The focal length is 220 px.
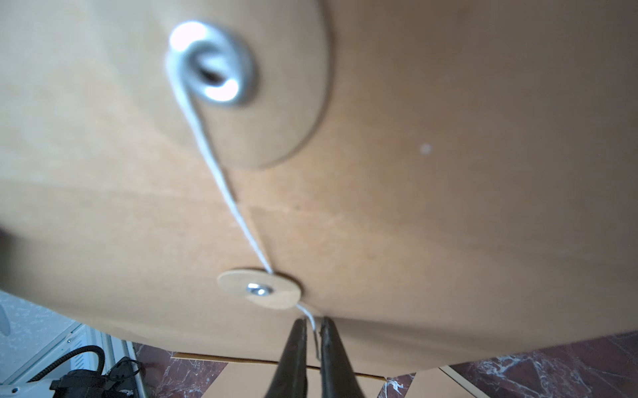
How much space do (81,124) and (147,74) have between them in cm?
1.7

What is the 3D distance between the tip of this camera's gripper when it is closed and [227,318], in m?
0.044

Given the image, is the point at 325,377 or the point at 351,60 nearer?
the point at 351,60

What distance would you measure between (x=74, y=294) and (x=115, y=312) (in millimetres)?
22

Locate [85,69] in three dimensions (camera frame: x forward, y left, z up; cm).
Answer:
(3.6, 3.6, 2.0)

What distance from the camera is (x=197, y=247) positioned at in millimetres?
62

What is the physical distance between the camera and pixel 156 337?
16.0 centimetres

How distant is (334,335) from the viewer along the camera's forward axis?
3.20 inches

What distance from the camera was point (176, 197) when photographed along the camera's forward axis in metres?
0.049

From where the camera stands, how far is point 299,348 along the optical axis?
76 mm

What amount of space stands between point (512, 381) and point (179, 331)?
1.497 feet

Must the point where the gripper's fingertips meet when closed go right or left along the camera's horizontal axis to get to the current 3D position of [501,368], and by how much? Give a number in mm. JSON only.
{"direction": "right", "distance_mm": 288}

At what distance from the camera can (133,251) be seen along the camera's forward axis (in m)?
0.068

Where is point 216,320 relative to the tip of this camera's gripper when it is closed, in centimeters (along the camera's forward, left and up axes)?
(1.8, 4.9, -0.6)

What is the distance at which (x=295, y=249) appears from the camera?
5.9cm

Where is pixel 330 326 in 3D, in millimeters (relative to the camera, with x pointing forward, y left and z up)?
(86, -7, -45)

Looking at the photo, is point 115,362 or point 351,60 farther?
point 115,362

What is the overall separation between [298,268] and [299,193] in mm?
28

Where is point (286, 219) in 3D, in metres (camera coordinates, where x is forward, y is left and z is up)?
(0.051, 0.006, -0.004)

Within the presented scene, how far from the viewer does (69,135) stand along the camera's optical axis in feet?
0.137

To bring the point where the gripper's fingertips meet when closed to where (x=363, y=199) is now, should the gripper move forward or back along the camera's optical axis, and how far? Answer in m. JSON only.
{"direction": "back", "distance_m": 0.050}

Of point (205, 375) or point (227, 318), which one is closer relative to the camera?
point (227, 318)

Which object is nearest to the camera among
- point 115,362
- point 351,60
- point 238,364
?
point 351,60

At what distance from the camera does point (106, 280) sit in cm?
8.9

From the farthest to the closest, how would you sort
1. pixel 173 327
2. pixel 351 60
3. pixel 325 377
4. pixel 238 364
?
pixel 238 364, pixel 173 327, pixel 325 377, pixel 351 60

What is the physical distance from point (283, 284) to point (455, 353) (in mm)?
96
